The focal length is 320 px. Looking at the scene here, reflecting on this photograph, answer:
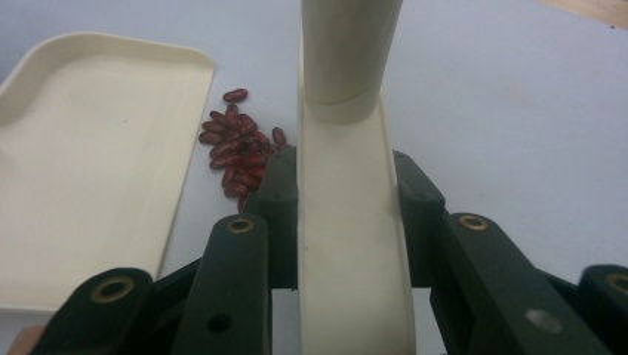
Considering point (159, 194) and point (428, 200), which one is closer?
point (428, 200)

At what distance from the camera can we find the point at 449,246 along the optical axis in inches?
2.75

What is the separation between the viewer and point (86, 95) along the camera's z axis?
21.5 centimetres

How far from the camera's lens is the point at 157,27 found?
260 mm

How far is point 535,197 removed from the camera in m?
0.186

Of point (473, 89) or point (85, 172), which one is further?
point (473, 89)

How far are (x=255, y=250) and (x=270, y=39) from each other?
0.750 ft

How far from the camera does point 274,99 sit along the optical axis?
0.725ft

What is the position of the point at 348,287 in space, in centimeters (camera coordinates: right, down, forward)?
(0.8, 2.5, 7.4)

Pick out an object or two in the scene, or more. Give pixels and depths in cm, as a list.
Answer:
- beans (237, 151): 19.1 cm
- pan (89, 161): 19.0 cm

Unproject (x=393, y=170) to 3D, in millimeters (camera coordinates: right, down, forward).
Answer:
(22, -2, 89)

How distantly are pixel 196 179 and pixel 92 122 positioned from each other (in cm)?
8.4

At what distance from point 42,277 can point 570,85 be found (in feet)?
1.162

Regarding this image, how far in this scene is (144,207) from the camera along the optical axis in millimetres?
176

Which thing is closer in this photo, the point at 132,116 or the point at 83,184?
the point at 83,184

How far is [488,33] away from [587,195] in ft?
0.509

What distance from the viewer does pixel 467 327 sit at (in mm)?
64

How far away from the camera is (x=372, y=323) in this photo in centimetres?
7.0
